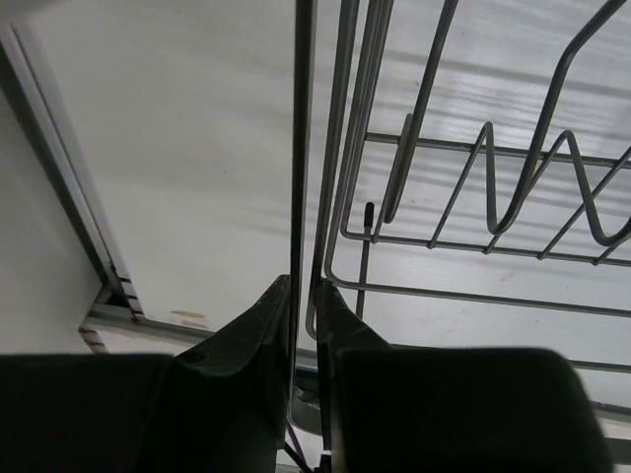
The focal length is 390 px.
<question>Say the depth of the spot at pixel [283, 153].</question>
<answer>About 21.0 centimetres.</answer>
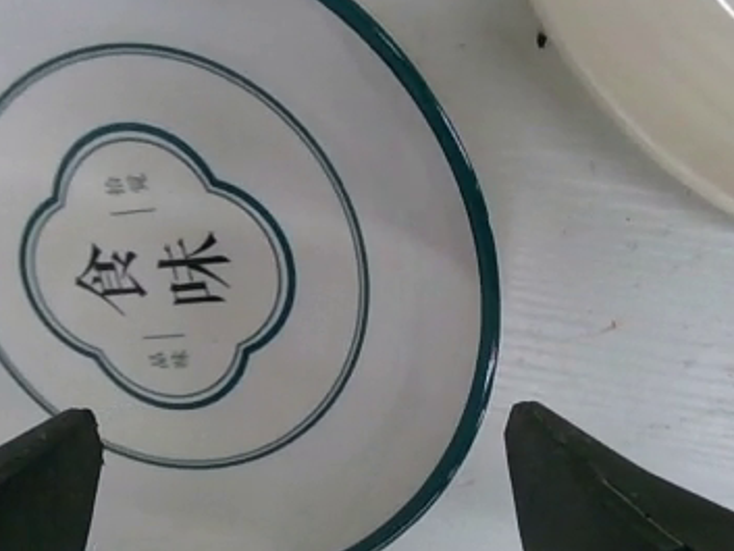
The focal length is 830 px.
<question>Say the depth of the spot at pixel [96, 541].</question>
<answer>About 24.4 centimetres.</answer>
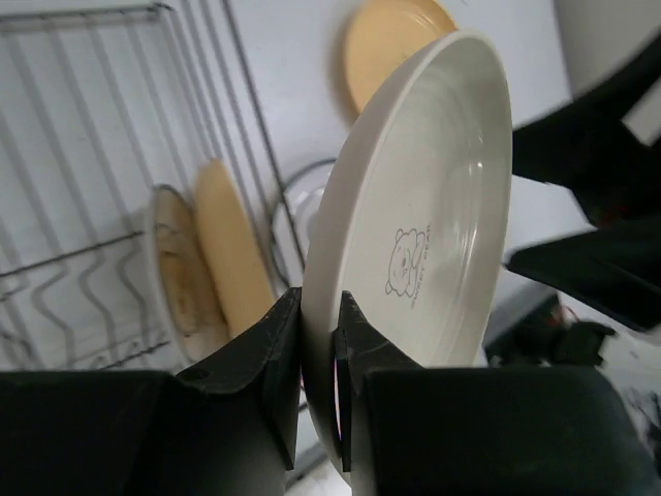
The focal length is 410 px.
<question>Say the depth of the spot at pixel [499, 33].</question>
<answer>About 60.9 centimetres.</answer>
